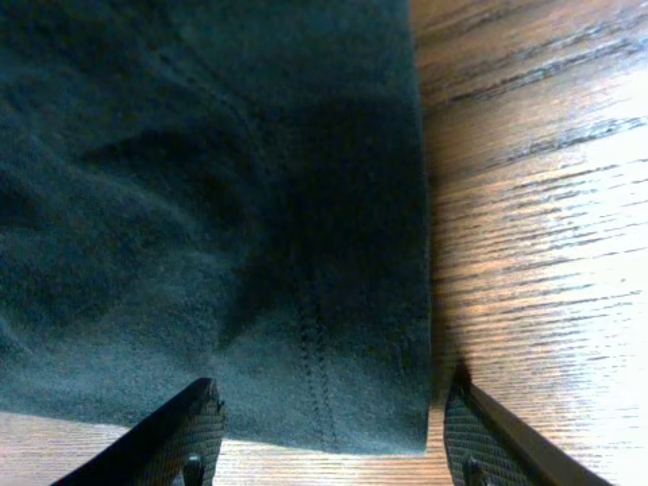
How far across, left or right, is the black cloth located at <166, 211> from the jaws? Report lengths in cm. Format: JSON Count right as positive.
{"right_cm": -2.9}
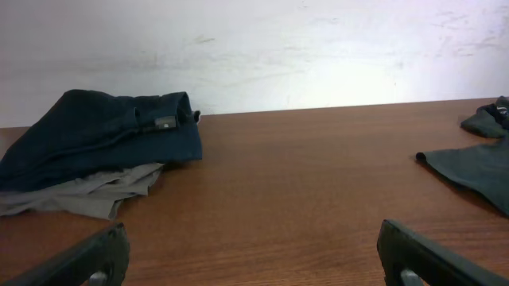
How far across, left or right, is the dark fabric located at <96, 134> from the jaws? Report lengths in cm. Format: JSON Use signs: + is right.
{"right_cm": -22.5}
